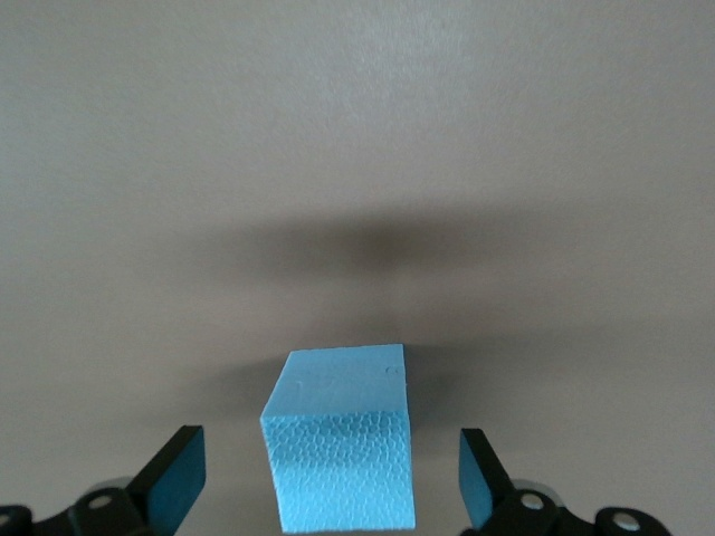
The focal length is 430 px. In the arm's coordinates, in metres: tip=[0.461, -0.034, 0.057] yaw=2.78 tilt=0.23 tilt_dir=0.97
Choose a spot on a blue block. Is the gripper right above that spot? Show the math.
Blue block: pixel (333, 419)
Going straight down, the gripper lands at: (333, 436)
Offset right in the image ~ 0.002 m
Offset up in the image ~ 0.012 m
Image right, in the arm's axes = (cos(yaw), sin(yaw)) = (cos(2.78), sin(2.78)) = (-0.935, 0.354)
Image up, in the arm's axes = (-sin(yaw), cos(yaw)) = (-0.354, -0.935)
Move = offset right * image right + offset up * image up = 0.002 * (-0.935, 0.354) + 0.012 * (-0.354, -0.935) = (-0.006, -0.011) m
Goal = tip + move = (0.461, -0.034) + (-0.006, -0.011) = (0.455, -0.045) m
Length of the move = sqrt((-0.006)**2 + (-0.011)**2) = 0.013 m
Lined up (within 0.02 m)? 0.013 < 0.02, so yes
